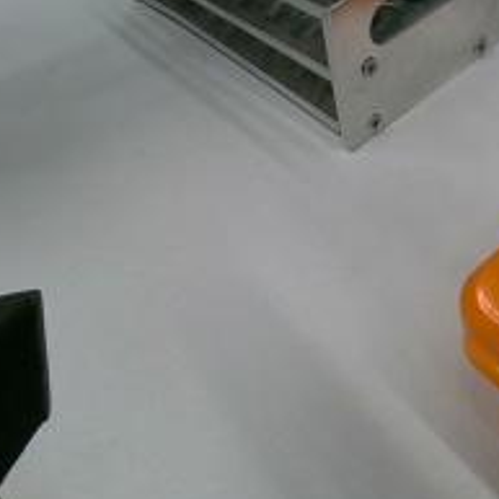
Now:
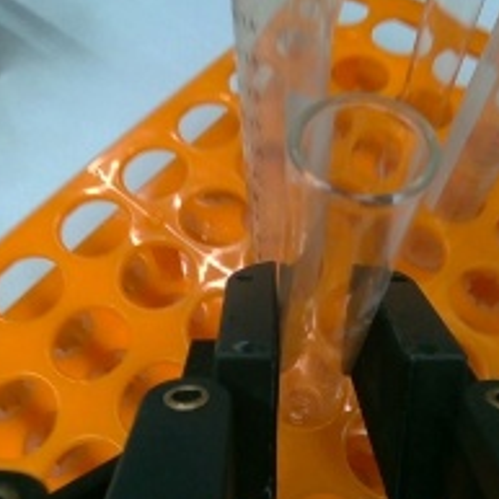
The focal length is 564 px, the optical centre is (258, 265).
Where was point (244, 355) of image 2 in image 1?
out of view
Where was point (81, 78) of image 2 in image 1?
out of view
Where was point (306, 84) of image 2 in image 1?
out of view
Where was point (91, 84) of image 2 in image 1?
out of view
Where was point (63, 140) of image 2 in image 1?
out of view
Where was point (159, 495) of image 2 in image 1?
on the gripper
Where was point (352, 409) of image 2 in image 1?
out of view
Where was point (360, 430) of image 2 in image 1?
out of view
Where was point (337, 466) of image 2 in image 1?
out of view
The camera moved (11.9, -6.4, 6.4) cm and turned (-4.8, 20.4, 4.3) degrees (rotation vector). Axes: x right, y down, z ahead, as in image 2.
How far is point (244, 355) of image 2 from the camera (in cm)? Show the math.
Match in image 1: out of view, so can't triangulate
Estimated depth ≈ 7.2 cm
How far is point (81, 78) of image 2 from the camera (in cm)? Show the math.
Match in image 1: out of view, so can't triangulate
Estimated depth ≈ 23.8 cm
